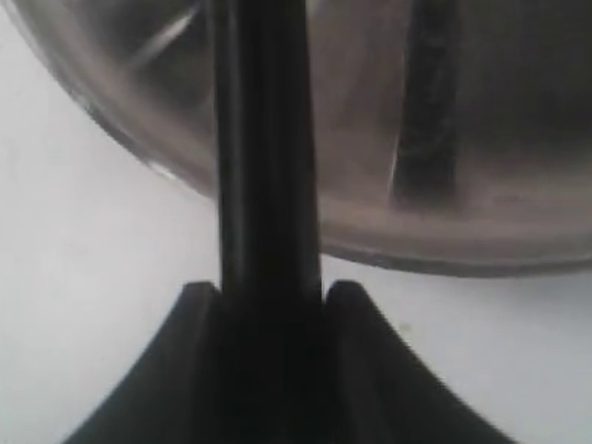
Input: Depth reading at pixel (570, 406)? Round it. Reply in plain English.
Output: Estimated at 18 centimeters.
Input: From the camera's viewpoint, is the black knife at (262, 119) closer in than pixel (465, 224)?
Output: Yes.
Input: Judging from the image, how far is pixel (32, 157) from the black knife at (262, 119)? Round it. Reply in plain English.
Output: I'd say 14 centimeters.
